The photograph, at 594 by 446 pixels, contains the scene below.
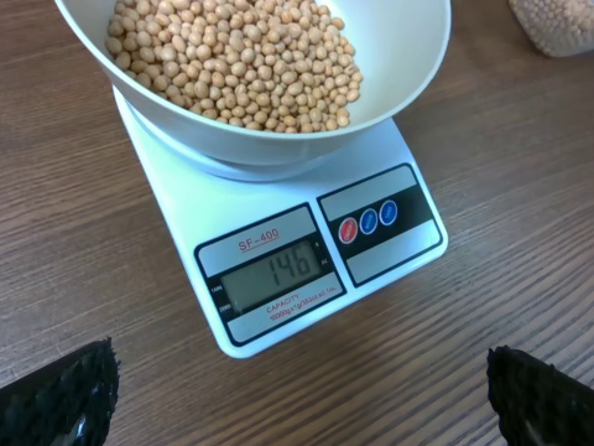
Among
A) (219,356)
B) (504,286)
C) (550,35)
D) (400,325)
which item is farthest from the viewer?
(550,35)

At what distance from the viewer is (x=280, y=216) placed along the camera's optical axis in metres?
0.222

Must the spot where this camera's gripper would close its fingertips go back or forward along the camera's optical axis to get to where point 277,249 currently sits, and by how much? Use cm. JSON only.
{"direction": "forward", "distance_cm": 12.3}

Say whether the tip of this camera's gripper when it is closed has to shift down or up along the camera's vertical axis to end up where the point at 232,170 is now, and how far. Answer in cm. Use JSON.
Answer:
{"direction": "up", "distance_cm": 6.1}

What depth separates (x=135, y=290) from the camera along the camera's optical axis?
216 mm

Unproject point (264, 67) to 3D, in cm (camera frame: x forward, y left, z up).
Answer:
(19.7, 1.6, 7.6)

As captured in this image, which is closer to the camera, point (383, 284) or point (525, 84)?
point (383, 284)

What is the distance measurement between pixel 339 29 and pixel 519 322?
220 mm

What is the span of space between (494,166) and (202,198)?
0.213 metres

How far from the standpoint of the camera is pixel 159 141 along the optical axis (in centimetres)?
21.2

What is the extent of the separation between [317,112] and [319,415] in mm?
163

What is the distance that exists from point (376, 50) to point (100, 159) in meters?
0.168

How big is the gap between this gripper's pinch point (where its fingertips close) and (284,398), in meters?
0.135

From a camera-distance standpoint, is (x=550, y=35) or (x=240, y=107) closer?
(x=240, y=107)

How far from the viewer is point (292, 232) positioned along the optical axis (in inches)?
8.75

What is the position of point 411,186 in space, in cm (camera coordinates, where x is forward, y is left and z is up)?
(24.7, -7.1, 2.3)

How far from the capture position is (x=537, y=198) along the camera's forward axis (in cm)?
29.2

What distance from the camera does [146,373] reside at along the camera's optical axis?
206 mm

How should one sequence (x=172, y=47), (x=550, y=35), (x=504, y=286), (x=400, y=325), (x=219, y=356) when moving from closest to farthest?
(x=172, y=47)
(x=219, y=356)
(x=400, y=325)
(x=504, y=286)
(x=550, y=35)

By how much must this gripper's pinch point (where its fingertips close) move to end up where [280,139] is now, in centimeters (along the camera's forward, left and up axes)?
(5.0, 0.9, 6.4)

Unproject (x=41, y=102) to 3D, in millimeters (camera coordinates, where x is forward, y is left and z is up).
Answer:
(234, 146, 69)

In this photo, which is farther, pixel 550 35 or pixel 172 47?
pixel 550 35

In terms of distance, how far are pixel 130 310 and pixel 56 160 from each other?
94 millimetres

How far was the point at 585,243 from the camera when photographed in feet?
0.951

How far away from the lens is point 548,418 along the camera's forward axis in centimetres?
7.5

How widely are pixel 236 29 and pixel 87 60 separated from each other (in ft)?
0.355

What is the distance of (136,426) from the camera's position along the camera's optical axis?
19.8 centimetres
